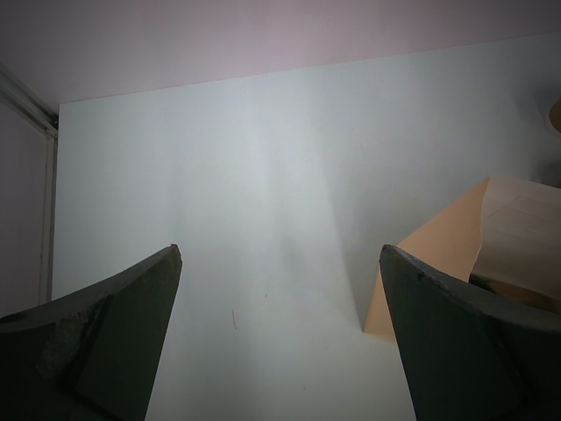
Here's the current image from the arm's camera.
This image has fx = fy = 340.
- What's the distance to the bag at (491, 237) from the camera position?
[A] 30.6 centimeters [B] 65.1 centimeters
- [A]
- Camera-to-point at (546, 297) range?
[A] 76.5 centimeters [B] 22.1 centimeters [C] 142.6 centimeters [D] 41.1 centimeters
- [D]
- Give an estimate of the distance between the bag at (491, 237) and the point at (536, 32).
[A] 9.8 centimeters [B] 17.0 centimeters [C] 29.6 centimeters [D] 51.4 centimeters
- [D]
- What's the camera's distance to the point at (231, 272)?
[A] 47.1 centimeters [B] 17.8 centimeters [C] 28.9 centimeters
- [A]
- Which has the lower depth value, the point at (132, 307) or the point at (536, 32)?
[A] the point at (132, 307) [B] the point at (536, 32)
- [A]
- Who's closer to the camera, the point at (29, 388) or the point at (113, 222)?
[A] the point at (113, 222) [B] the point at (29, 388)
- [B]
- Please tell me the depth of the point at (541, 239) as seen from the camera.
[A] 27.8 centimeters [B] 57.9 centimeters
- [A]
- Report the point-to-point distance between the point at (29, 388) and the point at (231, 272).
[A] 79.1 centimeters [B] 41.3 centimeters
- [B]
